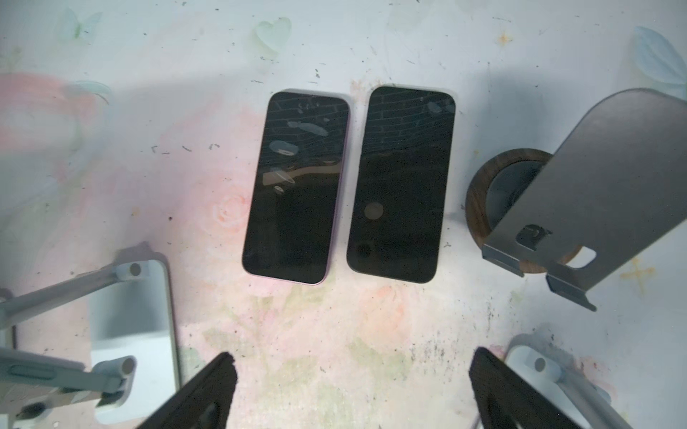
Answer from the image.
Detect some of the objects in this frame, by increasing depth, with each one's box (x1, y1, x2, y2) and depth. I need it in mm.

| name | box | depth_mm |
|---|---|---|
| silver metal folding stand | [482, 89, 687, 311] | 121 |
| silver metal folding stand | [0, 260, 178, 429] | 192 |
| black smartphone | [347, 87, 456, 283] | 195 |
| black smartphone | [242, 92, 350, 284] | 197 |

